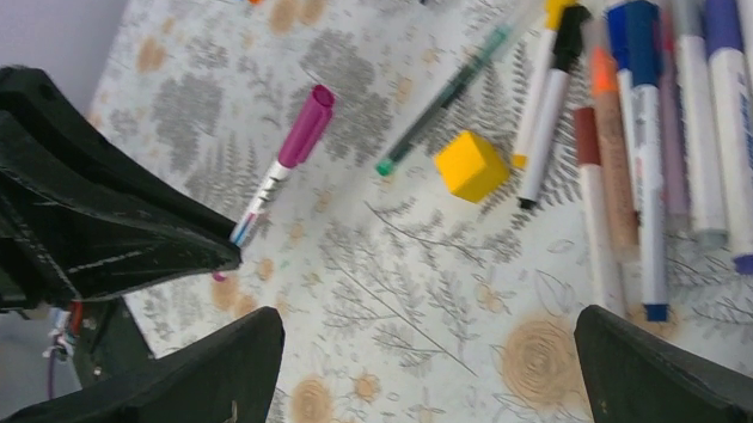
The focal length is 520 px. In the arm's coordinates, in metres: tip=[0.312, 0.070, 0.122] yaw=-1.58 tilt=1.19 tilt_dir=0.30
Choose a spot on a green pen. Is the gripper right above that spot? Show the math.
Green pen: pixel (513, 25)
Where the gripper would land: (585, 334)
Offset right in the picture: about -0.026 m
Offset up in the picture: about 0.171 m
Picture right, in the arm's axes = (cos(yaw), sin(yaw)) = (cos(-1.58), sin(-1.58)) = (-0.009, -1.000)
Picture up, in the arm's axes = (-sin(yaw), cos(yaw)) = (1.000, -0.009)
Move = offset right * picture right + offset up * picture up = -0.026 * (-0.009, -1.000) + 0.171 * (1.000, -0.009) = (0.171, 0.024) m
Target = tip + move = (0.312, 0.070) + (0.171, 0.024) = (0.483, 0.094) m
Length of the move = sqrt(0.171^2 + 0.024^2) = 0.173 m
Lined up (within 0.02 m)? 0.173 >= 0.02, so no
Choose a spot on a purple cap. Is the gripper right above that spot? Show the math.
Purple cap: pixel (316, 112)
Where the gripper would land: (585, 334)
Offset right in the picture: about -0.070 m
Offset up in the picture: about 0.091 m
Picture right, in the arm's axes = (cos(yaw), sin(yaw)) = (cos(-1.58), sin(-1.58)) = (-0.009, -1.000)
Picture up, in the arm's axes = (-sin(yaw), cos(yaw)) = (1.000, -0.009)
Move = offset right * picture right + offset up * picture up = -0.070 * (-0.009, -1.000) + 0.091 * (1.000, -0.009) = (0.092, 0.069) m
Target = tip + move = (0.312, 0.070) + (0.092, 0.069) = (0.404, 0.139) m
Length of the move = sqrt(0.092^2 + 0.069^2) = 0.115 m
Lined up (within 0.02 m)? 0.115 >= 0.02, so no
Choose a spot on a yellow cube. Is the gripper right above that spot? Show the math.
Yellow cube: pixel (470, 164)
Where the gripper would land: (585, 334)
Offset right in the picture: about -0.044 m
Offset up in the picture: about 0.087 m
Picture right, in the arm's axes = (cos(yaw), sin(yaw)) = (cos(-1.58), sin(-1.58)) = (-0.009, -1.000)
Picture up, in the arm's axes = (-sin(yaw), cos(yaw)) = (1.000, -0.009)
Move = offset right * picture right + offset up * picture up = -0.044 * (-0.009, -1.000) + 0.087 * (1.000, -0.009) = (0.087, 0.043) m
Target = tip + move = (0.312, 0.070) + (0.087, 0.043) = (0.399, 0.113) m
Length of the move = sqrt(0.087^2 + 0.043^2) = 0.097 m
Lined up (within 0.02 m)? 0.097 >= 0.02, so no
